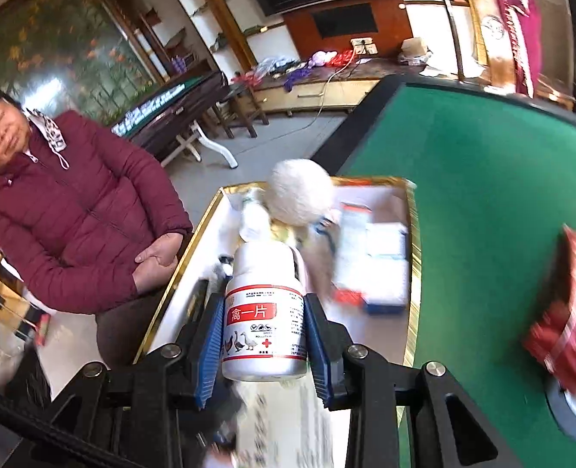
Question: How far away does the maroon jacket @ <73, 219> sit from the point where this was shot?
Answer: It's about 41.5cm away.

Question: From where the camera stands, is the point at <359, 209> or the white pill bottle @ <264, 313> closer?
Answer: It looks like the white pill bottle @ <264, 313> is nearer.

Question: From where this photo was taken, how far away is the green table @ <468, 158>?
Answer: Roughly 27.9cm.

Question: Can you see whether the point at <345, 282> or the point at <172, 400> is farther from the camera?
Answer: The point at <345, 282> is more distant.

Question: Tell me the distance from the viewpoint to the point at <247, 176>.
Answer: Somewhere near 170.6cm.

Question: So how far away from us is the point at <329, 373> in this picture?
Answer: That's 7.1cm.

